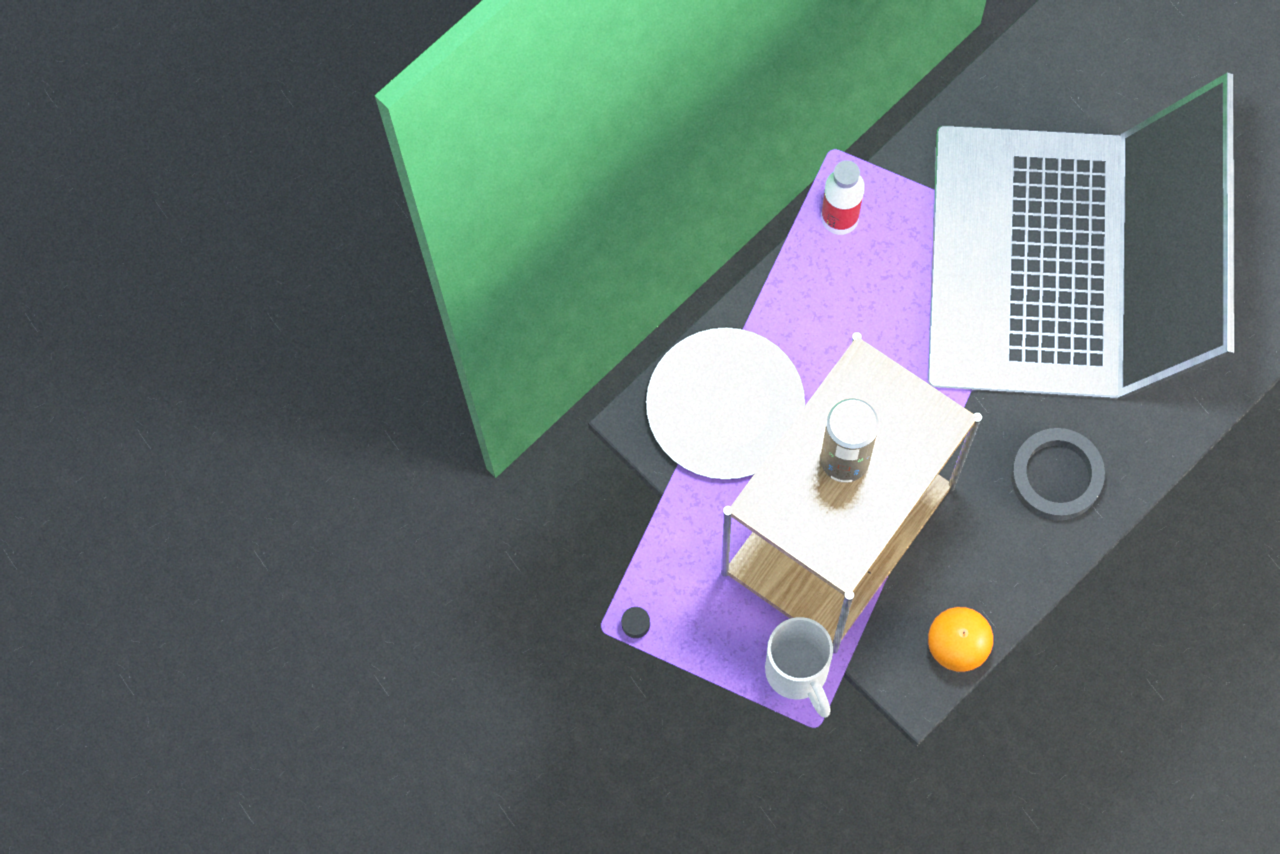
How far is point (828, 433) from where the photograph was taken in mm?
2423

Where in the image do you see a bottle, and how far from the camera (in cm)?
(842, 198), 282.3 cm

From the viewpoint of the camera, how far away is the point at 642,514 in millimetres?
3682

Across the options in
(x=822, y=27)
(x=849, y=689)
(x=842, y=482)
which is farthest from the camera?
(x=849, y=689)

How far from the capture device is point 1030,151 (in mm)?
2936

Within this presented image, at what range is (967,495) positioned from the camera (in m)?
2.82

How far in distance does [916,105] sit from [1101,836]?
3.897 ft

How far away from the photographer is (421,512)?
3.69 metres

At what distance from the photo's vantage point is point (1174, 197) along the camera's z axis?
9.218ft

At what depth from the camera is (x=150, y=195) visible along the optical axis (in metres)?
3.85

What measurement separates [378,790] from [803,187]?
1149 millimetres

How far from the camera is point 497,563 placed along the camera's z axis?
3665mm

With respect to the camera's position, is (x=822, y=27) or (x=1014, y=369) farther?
(x=822, y=27)

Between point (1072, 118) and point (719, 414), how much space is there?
1.895 ft

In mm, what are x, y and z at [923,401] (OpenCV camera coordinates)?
(301, -27, 2565)

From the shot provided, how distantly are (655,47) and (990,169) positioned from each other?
17.13 inches

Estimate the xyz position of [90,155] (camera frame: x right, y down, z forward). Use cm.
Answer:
(-88.2, -43.6, 387.7)

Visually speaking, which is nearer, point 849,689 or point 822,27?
point 822,27
